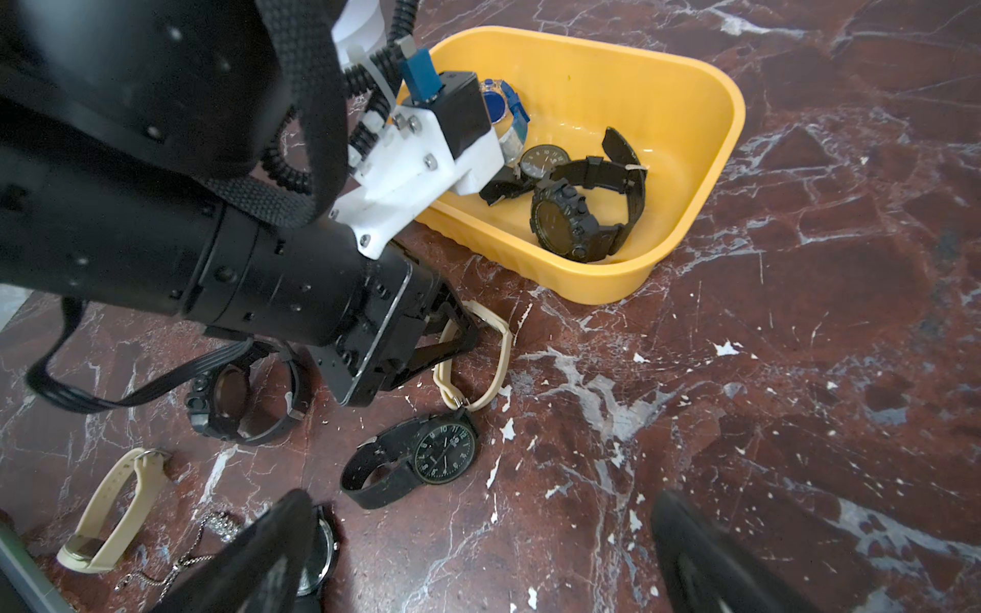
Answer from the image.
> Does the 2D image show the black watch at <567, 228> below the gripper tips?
No.
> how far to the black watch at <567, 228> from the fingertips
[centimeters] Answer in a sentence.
The gap is 17.1cm.
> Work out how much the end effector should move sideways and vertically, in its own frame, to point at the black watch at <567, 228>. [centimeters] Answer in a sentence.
The alignment correction needed for the black watch at <567, 228> in the gripper frame is 5.5cm to the right and 3.2cm up.
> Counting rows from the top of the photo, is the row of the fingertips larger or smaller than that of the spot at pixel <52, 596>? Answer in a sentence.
The row number is smaller for the fingertips.
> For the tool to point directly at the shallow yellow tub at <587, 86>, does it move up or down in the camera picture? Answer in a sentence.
It has to go up to point at the shallow yellow tub.
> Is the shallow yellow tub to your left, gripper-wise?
No
